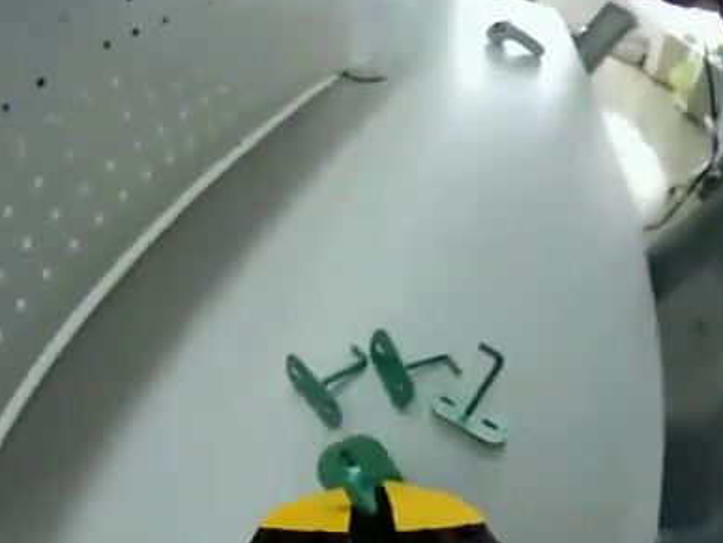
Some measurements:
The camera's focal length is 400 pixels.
- I'd like the distance from the camera to the spot at (130,160). Report lengths in centimeters. Just the number.
= 23.4
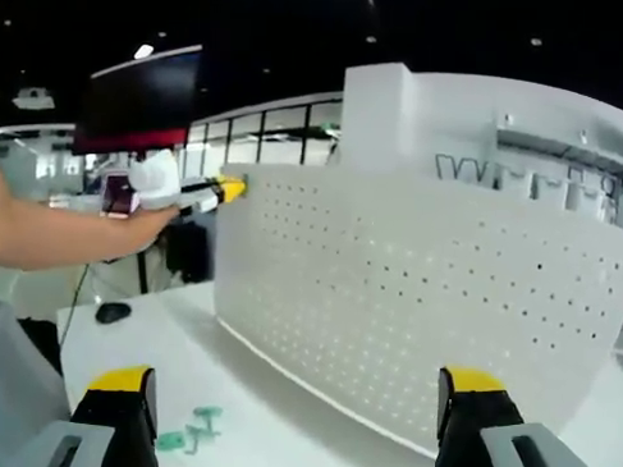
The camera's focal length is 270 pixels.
- I'd like the distance from the camera to the spot at (385,131). Report lengths in centimeters. Just the number.
= 258.4
